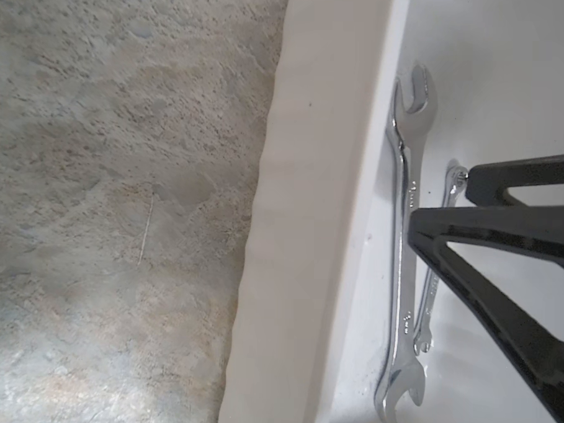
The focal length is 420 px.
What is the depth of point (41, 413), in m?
0.13
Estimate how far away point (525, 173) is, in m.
0.16
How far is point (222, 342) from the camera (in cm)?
16.5
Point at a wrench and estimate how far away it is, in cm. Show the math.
Pixel: (413, 118)
Edge pixels: (399, 398), (414, 66)
Size in pixels = sqrt((414 - 399)**2 + (398 - 66)**2) = 332 px
True size ~ 15.5 cm
Depth = focal length * true size / size in pixels = 420 * 15.5 / 332 = 19.6 cm
